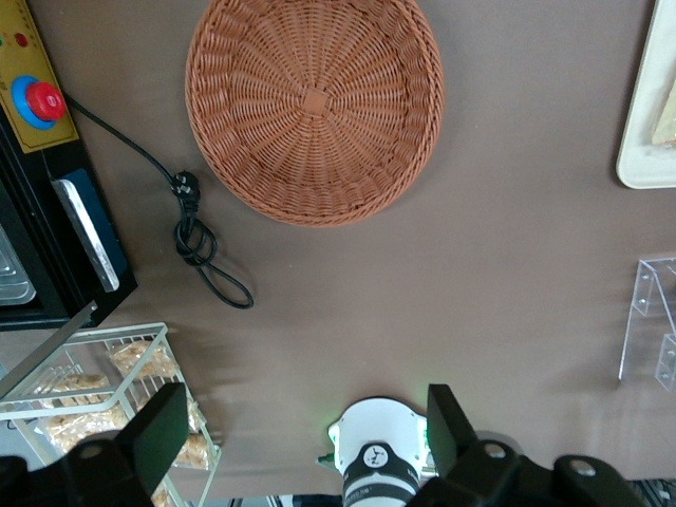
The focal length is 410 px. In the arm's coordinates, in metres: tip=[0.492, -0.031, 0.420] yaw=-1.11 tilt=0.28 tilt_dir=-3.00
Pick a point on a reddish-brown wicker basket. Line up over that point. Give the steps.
Reddish-brown wicker basket: pixel (314, 105)
Spot straight below the gripper: (356, 168)
Offset right in the picture ≈ -0.053 m
Offset up in the picture ≈ 0.079 m
Picture right, in the arm's axes = (cos(yaw), sin(yaw)) = (cos(-1.11), sin(-1.11)) = (0.445, -0.896)
Picture up, in the arm's axes = (-sin(yaw), cos(yaw)) = (0.896, 0.445)
Move = offset right · picture right + offset up · picture up = -0.053 · (0.445, -0.896) + 0.079 · (0.896, 0.445) = (0.047, 0.083) m
New position = tip + move = (0.492, -0.031) + (0.047, 0.083) = (0.539, 0.052) m
Length of the move = √(0.047² + 0.083²) = 0.095 m
Lined up before the move (within 0.02 m)? 0.095 ≥ 0.02, so no
